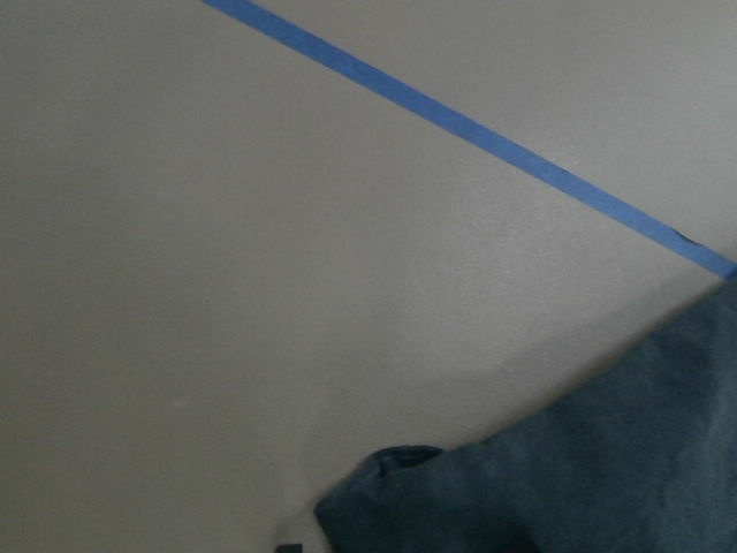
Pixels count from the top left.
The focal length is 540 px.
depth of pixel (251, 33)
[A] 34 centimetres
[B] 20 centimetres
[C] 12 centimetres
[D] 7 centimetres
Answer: B
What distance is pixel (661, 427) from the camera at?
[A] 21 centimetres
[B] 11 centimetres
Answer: A
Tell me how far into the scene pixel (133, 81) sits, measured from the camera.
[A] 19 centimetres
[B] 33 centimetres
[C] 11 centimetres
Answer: A
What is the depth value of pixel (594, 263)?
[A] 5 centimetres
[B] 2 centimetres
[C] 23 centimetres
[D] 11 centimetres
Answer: C
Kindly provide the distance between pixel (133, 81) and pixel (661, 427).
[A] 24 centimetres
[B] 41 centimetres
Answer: A
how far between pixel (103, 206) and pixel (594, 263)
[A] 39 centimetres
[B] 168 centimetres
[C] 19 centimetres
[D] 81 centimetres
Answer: C
